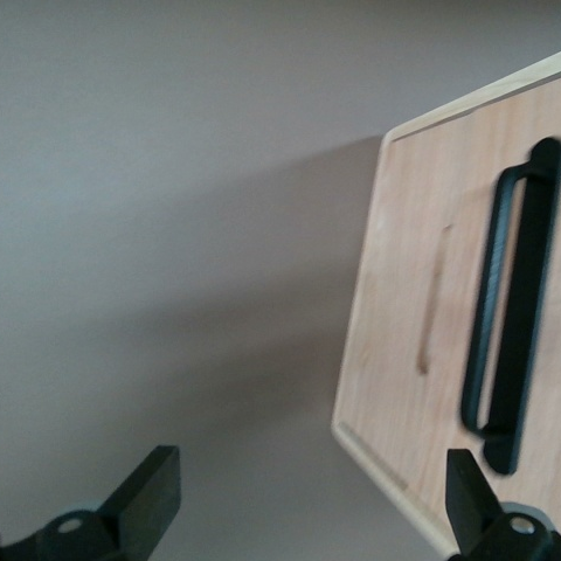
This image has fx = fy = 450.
> In the wrist-mounted camera's picture, how far above or below the tool's aim does the handle at (505, 303) appear (centimetres)?
up by 2.7
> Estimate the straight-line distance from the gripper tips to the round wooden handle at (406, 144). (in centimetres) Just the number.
Round wooden handle not visible.
